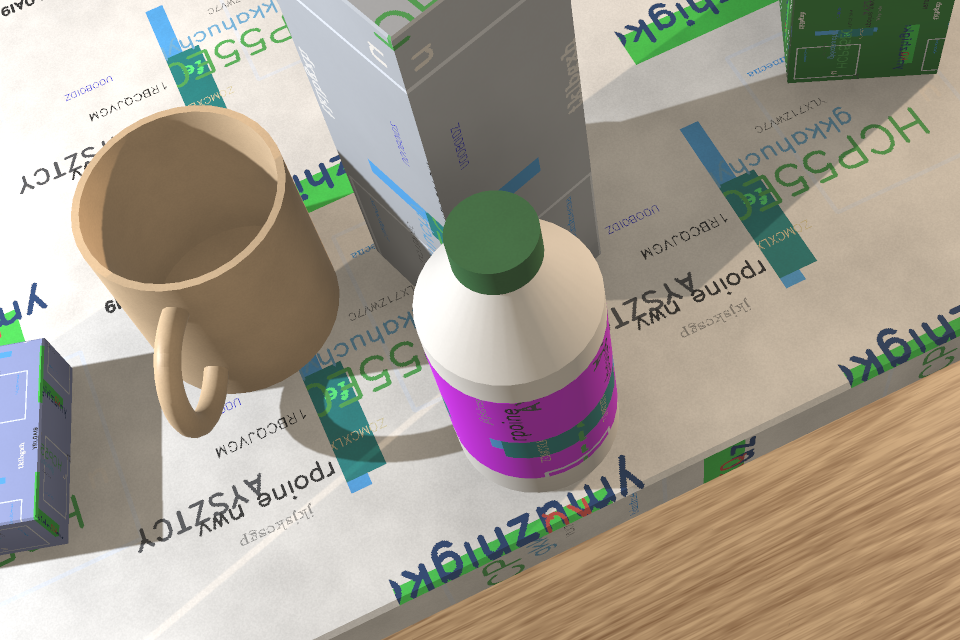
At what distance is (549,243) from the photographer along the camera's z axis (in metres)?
0.433

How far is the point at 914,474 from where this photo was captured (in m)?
1.428

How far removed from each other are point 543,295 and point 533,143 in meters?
0.069

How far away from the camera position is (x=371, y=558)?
515 mm

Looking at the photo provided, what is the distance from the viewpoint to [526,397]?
17.46 inches

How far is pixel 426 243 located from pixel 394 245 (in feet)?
0.151

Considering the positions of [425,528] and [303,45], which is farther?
[425,528]

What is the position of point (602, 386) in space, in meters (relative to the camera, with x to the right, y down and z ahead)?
(0.043, 0.023, 0.474)

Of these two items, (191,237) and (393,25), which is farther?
(191,237)

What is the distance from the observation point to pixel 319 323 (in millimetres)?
551

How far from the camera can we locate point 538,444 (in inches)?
18.80

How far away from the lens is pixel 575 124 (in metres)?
0.480

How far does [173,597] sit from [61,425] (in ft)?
0.287

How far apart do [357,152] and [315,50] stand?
55 millimetres

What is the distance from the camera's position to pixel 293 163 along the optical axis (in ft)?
1.996

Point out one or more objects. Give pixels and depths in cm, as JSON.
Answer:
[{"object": "bottle", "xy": [519, 344], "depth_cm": 42.8}]

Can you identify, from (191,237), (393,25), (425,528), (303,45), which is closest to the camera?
(393,25)

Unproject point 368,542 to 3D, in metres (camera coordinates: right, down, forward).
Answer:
(-0.043, 0.085, 0.518)
